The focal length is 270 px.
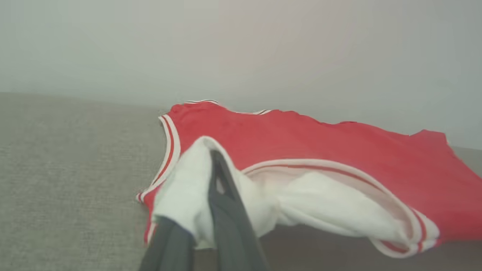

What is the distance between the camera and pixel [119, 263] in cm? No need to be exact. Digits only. 17
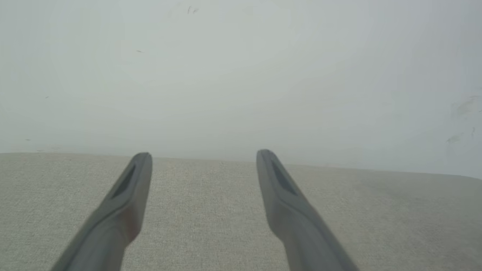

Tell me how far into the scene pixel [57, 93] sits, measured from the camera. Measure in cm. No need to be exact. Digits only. 56
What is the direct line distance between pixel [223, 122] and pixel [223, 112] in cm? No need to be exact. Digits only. 3
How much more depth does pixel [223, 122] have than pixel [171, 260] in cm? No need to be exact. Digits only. 38
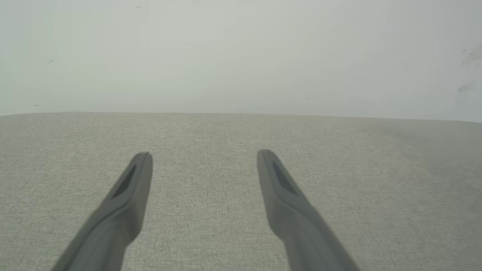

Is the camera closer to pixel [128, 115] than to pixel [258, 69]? Yes.
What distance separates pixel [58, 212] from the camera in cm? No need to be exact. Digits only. 24
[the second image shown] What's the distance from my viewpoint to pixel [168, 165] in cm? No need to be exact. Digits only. 45
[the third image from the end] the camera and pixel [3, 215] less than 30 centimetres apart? Yes.
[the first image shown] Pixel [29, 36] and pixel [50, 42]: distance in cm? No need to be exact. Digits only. 4
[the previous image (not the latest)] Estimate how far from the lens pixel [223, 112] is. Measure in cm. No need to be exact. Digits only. 64
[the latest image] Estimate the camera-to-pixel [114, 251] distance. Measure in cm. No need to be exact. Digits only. 7
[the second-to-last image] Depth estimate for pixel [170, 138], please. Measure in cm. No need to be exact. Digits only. 65
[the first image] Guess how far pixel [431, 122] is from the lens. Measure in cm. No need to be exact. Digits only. 66
